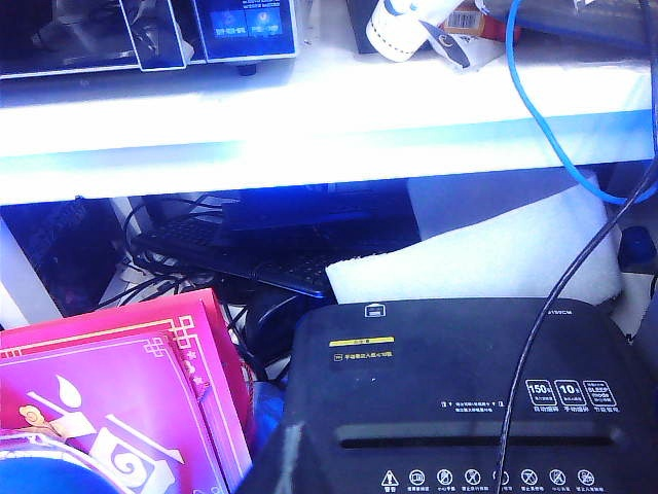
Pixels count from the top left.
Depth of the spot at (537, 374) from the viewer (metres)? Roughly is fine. 0.44 m
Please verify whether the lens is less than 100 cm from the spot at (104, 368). yes
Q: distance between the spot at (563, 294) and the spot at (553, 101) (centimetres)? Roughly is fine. 24 cm
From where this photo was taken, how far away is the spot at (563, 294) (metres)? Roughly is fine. 0.54 m
